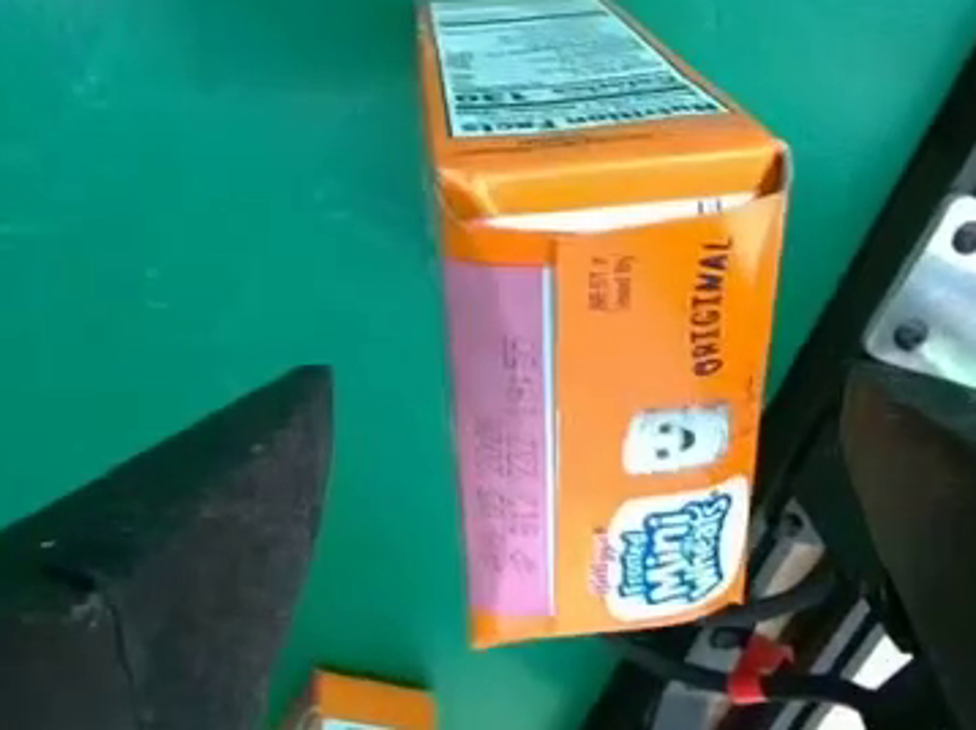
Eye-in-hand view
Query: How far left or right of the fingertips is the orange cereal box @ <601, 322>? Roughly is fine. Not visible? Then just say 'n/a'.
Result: 2 mm to the left
